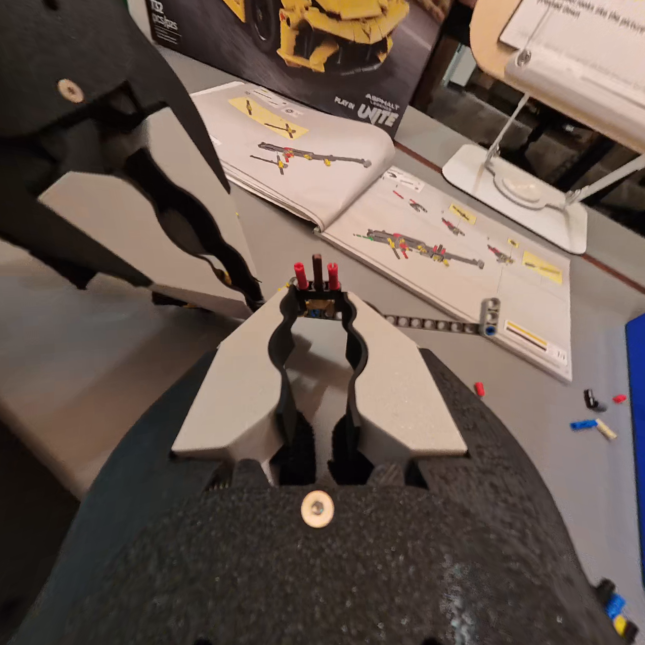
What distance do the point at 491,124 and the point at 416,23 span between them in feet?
10.107

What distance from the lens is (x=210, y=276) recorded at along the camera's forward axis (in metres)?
0.130

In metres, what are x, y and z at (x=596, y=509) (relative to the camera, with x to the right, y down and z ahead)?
(0.191, 0.130, 0.189)

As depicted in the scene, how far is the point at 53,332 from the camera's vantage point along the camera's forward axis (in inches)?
6.63

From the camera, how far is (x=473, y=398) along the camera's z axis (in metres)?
0.076

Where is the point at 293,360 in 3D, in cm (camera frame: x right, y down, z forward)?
(-2.1, 2.8, 19.6)

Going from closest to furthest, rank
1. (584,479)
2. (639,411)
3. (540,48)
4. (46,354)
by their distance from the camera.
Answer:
1. (46,354)
2. (584,479)
3. (639,411)
4. (540,48)

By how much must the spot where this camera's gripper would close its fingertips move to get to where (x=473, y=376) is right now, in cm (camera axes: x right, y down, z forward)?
(12.6, 6.0, 7.2)

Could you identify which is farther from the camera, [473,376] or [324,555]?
[473,376]

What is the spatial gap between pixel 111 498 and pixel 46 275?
207 millimetres

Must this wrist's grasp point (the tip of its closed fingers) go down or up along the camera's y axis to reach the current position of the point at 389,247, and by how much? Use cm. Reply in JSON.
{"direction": "up", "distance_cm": 6.2}

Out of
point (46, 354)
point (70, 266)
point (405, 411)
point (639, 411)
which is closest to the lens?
point (405, 411)

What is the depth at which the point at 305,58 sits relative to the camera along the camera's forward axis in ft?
1.202

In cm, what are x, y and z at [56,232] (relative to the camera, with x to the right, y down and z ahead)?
(-8.6, -2.9, 8.8)

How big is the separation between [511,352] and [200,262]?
26.5 centimetres

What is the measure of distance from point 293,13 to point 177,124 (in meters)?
0.372

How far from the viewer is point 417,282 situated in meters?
0.262

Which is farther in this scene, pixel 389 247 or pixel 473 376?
pixel 389 247

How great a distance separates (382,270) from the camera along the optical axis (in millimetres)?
260

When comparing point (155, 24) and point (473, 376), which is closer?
point (473, 376)

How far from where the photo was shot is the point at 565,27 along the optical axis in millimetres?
259

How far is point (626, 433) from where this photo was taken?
9.02 inches

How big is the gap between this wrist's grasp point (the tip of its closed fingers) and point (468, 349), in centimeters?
16.0

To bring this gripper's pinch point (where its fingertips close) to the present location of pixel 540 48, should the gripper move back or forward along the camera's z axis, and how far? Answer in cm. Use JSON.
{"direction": "forward", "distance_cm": 11.8}

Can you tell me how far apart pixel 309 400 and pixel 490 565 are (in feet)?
0.477

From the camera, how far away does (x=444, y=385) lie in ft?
0.263

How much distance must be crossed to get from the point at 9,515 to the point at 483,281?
1.207 ft
